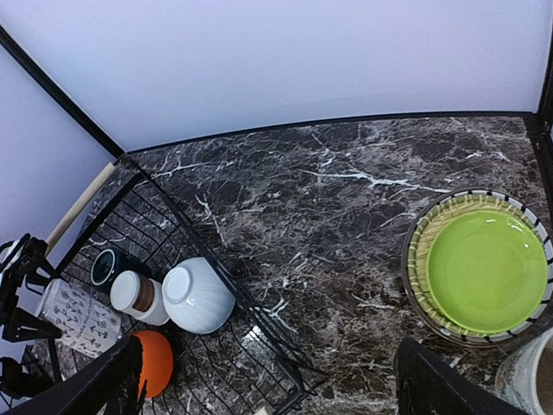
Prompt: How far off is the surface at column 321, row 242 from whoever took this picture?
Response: 431 millimetres

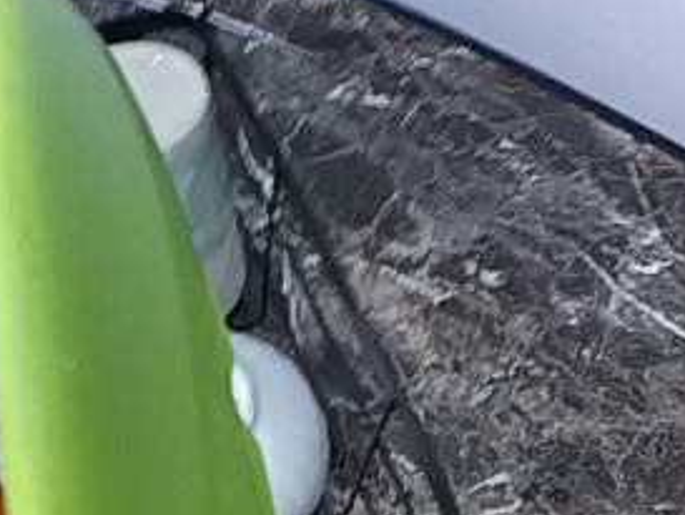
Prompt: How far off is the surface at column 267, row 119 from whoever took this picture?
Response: 580 millimetres

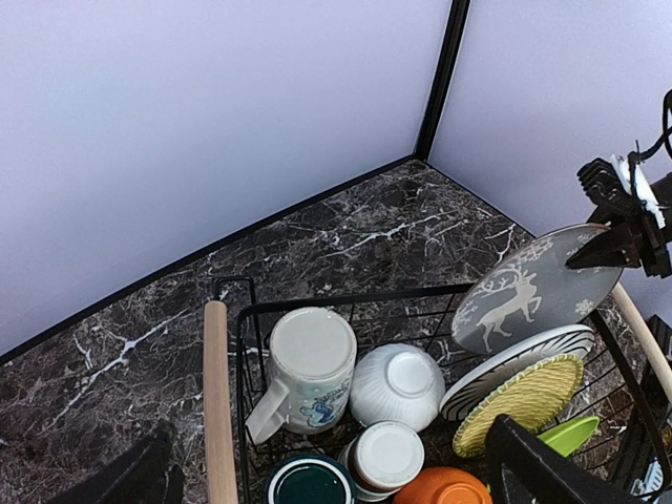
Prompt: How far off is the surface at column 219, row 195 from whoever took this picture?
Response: 564 millimetres

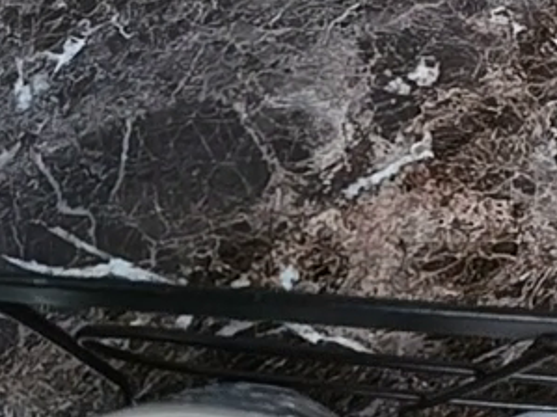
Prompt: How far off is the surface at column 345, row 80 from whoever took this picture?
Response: 271 millimetres

